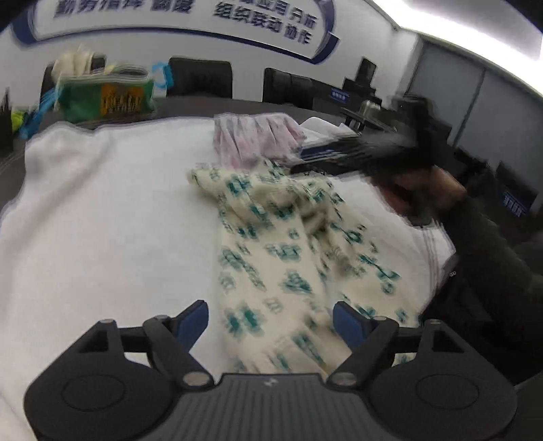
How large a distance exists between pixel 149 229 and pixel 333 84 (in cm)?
393.8

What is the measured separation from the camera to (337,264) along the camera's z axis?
0.286 metres

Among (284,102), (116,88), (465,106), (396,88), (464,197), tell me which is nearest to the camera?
(464,197)

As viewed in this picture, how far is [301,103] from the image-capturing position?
1.697 m

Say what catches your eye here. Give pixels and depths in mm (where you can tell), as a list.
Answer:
- wall sign [183,17]
- green bag [105,96]: 457 mm
- dark sleeve [491,265]
- white cloth [101,210]: 288 mm

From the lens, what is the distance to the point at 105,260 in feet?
0.763

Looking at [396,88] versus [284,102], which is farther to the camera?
[396,88]

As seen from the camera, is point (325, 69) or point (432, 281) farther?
point (325, 69)

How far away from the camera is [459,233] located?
0.936 ft

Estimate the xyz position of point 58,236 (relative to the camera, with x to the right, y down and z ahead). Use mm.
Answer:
(-266, -11, 233)

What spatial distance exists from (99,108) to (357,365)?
28.91 inches

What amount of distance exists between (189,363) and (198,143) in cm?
53.5

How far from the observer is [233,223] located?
29.1cm

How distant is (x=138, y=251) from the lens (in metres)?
0.256

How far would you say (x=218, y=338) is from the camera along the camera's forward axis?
0.196 m

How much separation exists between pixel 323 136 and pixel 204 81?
3.796ft

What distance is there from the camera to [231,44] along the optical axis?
6.787 ft

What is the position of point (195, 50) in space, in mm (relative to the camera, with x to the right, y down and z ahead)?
(-762, -2006, 1928)
